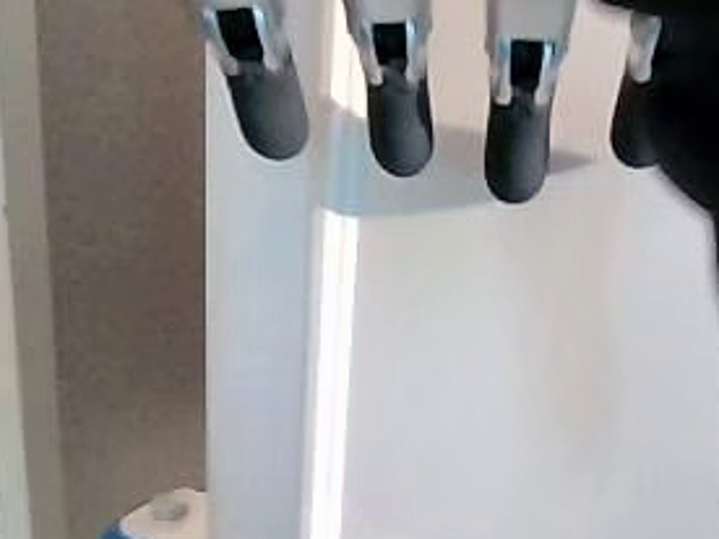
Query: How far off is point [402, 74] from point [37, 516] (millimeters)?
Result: 391 mm
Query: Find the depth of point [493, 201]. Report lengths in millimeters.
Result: 192 mm
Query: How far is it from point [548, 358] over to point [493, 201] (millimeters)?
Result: 38 mm
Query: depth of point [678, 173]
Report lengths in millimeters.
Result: 64 mm
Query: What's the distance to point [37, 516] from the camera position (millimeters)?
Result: 468 mm
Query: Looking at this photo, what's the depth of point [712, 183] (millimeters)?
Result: 60 mm
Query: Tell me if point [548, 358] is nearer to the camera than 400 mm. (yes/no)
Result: yes
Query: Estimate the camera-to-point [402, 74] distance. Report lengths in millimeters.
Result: 174 mm
